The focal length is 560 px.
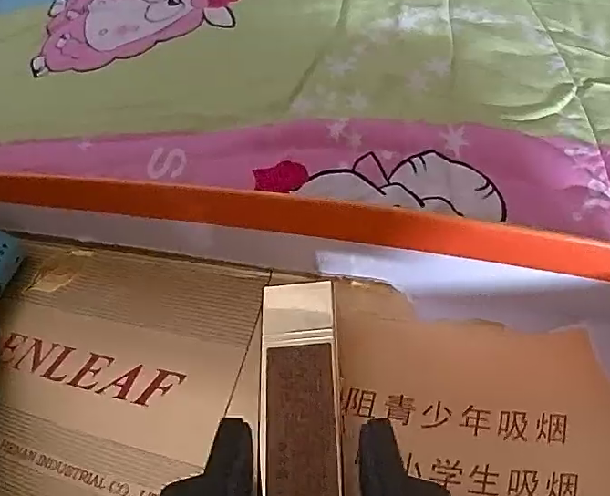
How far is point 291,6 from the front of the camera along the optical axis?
0.246 meters

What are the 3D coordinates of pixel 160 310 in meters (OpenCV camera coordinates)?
(-0.041, 0.018, 0.158)

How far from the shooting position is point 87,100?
0.230 metres

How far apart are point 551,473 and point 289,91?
159mm

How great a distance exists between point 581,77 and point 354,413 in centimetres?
16.1

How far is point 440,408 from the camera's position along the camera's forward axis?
128 millimetres

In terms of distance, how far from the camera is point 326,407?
0.117 metres

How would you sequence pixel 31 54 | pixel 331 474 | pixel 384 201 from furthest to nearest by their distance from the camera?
pixel 31 54 → pixel 384 201 → pixel 331 474

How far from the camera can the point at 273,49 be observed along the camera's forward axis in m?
0.228

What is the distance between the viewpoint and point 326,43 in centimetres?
22.5

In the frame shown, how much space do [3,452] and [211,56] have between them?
175 millimetres

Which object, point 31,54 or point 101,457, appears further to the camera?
point 31,54

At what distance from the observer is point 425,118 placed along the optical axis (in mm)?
192

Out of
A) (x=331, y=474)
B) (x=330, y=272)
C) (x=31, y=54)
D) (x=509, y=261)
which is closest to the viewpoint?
(x=331, y=474)

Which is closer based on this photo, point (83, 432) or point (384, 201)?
point (83, 432)

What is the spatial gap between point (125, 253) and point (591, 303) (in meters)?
0.136

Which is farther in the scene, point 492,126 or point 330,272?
point 492,126

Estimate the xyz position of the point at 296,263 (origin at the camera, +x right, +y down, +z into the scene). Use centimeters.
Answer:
(-0.2, 0.4, 15.2)

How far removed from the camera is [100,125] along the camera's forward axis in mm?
217

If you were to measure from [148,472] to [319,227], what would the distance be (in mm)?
75

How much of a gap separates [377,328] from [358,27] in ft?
0.471

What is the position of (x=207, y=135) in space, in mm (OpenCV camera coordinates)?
(-35, -41, 201)

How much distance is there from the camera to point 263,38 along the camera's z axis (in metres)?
0.233
